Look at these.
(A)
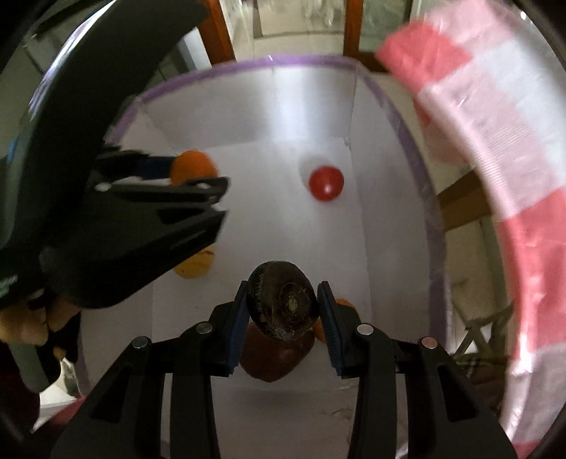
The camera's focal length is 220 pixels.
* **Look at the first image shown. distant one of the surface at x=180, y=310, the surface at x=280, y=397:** The surface at x=180, y=310
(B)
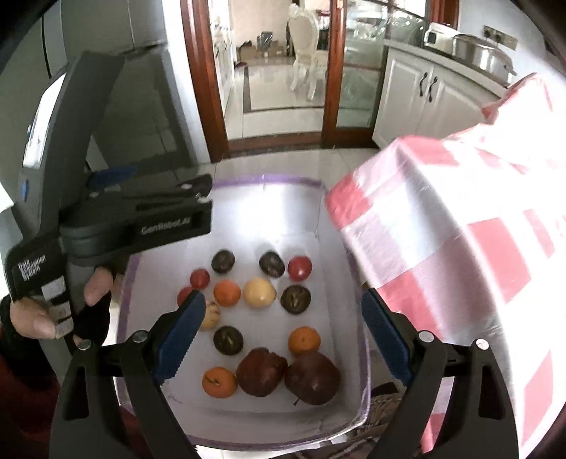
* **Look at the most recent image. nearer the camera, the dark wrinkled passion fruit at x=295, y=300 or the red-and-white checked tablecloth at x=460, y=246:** The red-and-white checked tablecloth
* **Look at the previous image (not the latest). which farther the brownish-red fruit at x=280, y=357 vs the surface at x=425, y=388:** The brownish-red fruit at x=280, y=357
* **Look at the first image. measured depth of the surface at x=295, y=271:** 11.3 cm
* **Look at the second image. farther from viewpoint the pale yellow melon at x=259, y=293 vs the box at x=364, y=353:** The pale yellow melon
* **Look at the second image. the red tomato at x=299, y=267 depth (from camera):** 31.5 cm
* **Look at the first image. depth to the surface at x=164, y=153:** 24.2 cm
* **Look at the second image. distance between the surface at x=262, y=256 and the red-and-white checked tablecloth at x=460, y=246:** 27.2 cm
